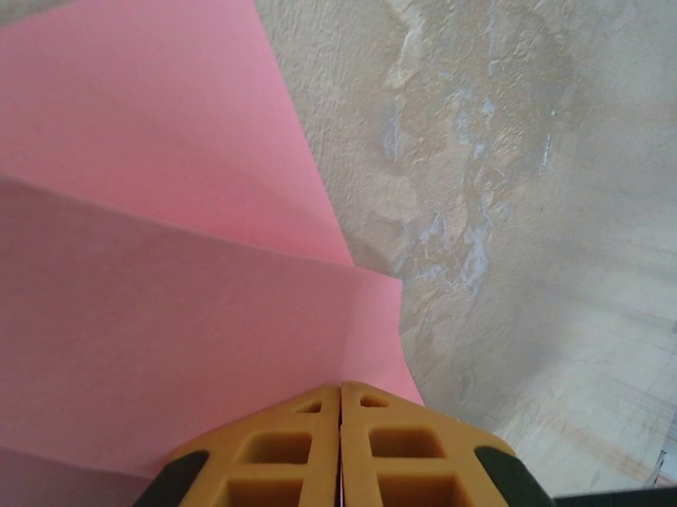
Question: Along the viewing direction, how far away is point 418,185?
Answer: About 9.3 cm

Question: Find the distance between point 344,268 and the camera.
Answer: About 8.4 cm

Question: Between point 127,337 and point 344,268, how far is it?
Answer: About 4.1 cm

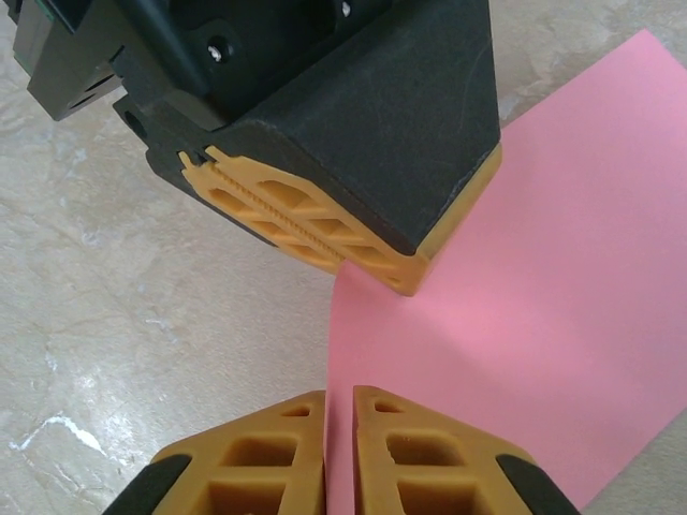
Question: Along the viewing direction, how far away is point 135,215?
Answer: About 15.9 cm

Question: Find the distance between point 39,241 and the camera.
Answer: About 15.8 cm

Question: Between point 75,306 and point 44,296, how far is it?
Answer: About 1.3 cm

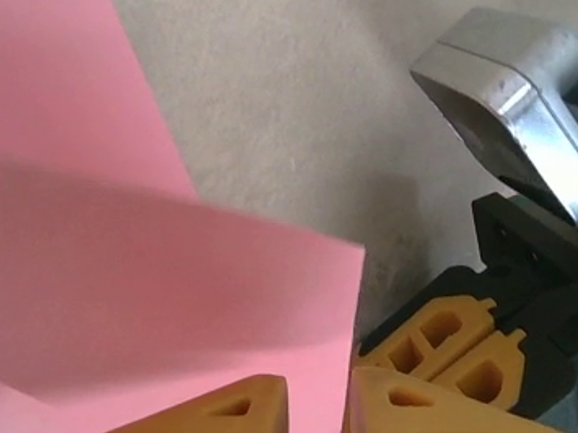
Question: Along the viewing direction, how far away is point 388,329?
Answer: About 17.7 cm

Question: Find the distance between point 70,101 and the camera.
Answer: About 10.2 cm

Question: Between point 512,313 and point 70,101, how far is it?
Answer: About 11.4 cm

